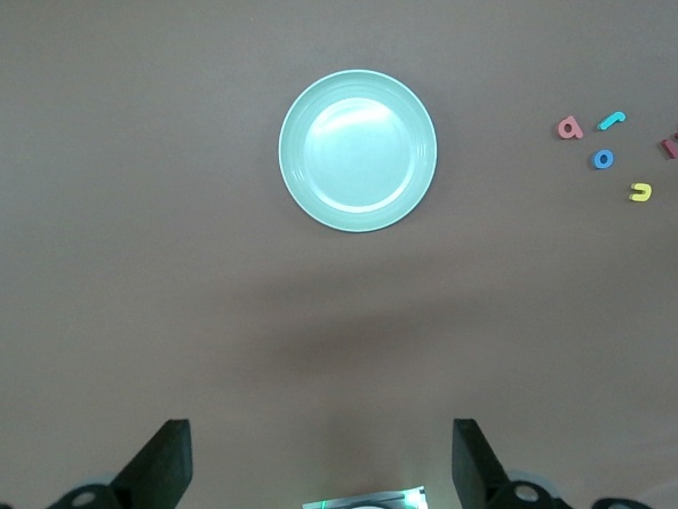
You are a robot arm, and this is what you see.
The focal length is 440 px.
Operator: Depth of the point at column 272, row 309 from the viewer? (Unit: millimetres) Tell me briefly.
Robot: About 625 mm from the camera.
Operator: The point at column 160, row 214 — depth? (Unit: millimetres) Tell me briefly.
Robot: 599 mm.
Operator: I want to know how far the point at column 400, row 276 is from the camera. (Unit: millimetres) Tell me briefly.
Robot: Approximately 613 mm.
Operator: Give me the range from the camera to the point at column 80, row 88. (Unit: millimetres) Answer in a sentence.
Robot: That's 567 mm.
Operator: Depth reading at the point at column 342, row 169? (Unit: millimetres) Tell me briefly.
Robot: Somewhere near 581 mm.
Operator: Work out how far the point at column 416, row 41 is from the camera's viewpoint. (Unit: millimetres) Tell me briefly.
Robot: 551 mm from the camera.
Operator: I want to know how far the point at column 416, row 41 is from the point at column 400, row 276. (Unit: millimetres) Tell me briefly.
Robot: Around 302 mm.
